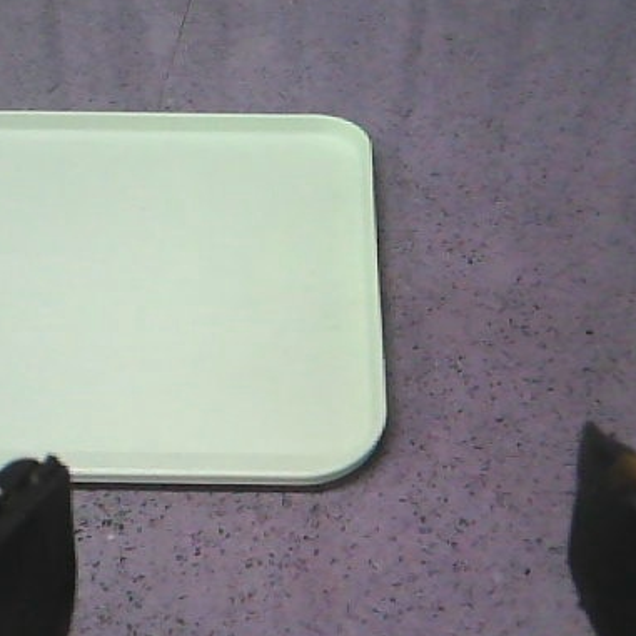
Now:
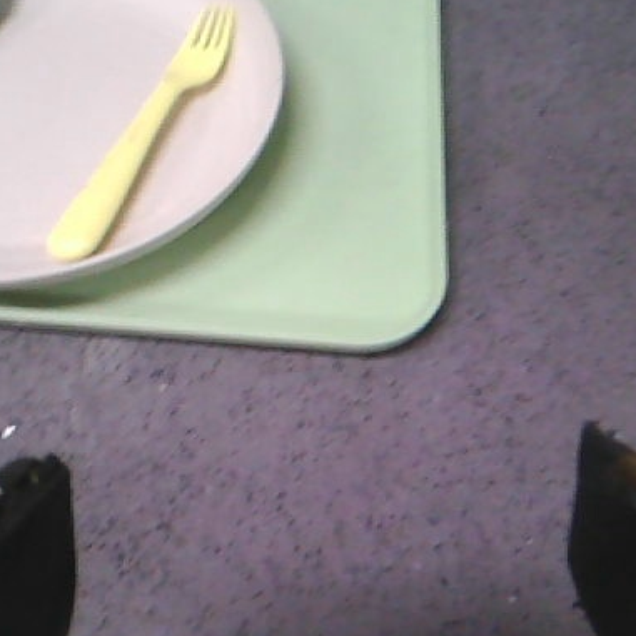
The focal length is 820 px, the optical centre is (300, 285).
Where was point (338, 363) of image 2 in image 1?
[286, 499]
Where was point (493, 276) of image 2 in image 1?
[432, 409]
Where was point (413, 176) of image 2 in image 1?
[352, 322]
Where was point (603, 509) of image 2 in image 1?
on the gripper
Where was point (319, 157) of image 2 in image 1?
[265, 310]
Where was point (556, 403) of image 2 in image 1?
[500, 526]
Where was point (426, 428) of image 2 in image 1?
[373, 558]
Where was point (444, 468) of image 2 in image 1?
[393, 598]
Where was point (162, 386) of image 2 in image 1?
[111, 535]
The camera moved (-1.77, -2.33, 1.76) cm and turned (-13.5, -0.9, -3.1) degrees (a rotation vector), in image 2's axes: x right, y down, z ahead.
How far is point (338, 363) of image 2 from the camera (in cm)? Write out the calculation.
Match in image 1: (286, 499)
Lens distortion: small
Without the rotation = (286, 499) rotated by (13.5, 0.9, 3.1) degrees = (293, 301)
Shift in y = 301 - 363 = -62 px
Pixels from centre = 301 - 285 = 16 px
Depth = (focal length * move down - pixels from centre * move ahead) / shift = (820 * (-2.33) - 16 * 1.76) / (-62) = (-1910.6 - 28.16) / (-62) = -1938.76 / (-62) = 31.3 cm
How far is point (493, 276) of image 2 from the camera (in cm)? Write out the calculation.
Match in image 1: (432, 409)
Lens distortion: small
Without the rotation = (432, 409) rotated by (13.5, 0.9, 3.1) degrees = (442, 222)
Shift in y = 222 - 276 = -54 px
Pixels from centre = 222 - 285 = -63 px
Depth = (focal length * move down - pixels from centre * move ahead) / shift = (820 * (-2.33) - (-63) * 1.76) / (-54) = (-1910.6 - (-110.88)) / (-54) = -1799.72 / (-54) = 33.3 cm
